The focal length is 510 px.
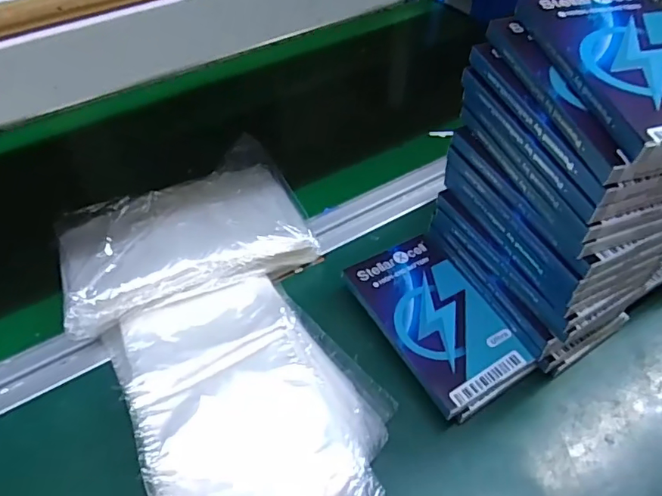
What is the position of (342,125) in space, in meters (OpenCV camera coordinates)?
(0.020, -0.206, 0.862)

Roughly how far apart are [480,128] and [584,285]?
0.386 feet

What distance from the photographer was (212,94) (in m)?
0.623

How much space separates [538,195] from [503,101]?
6.0 centimetres

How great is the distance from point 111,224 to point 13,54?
16.6 cm

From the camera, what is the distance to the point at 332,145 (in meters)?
0.875

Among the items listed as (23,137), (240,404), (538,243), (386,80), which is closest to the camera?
(538,243)

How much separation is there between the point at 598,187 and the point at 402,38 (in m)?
0.620

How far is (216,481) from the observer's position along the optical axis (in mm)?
306

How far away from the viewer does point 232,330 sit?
0.365 m

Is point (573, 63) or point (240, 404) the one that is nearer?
point (573, 63)

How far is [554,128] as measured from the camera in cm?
26.3

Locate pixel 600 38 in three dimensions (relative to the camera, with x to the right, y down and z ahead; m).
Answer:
(0.144, -0.112, 0.266)

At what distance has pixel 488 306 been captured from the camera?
1.218 ft

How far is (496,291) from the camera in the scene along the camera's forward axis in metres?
0.359

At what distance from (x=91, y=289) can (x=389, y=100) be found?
0.669 meters

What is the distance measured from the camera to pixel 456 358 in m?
0.344

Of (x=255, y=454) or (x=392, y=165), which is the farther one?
(x=392, y=165)

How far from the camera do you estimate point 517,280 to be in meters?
0.334

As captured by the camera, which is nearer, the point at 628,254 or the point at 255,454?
the point at 628,254

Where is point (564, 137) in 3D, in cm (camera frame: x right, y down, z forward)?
(12.0, -5.7, 25.8)

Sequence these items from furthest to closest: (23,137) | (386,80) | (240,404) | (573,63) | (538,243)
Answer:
1. (386,80)
2. (23,137)
3. (240,404)
4. (538,243)
5. (573,63)

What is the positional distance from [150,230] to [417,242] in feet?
0.688
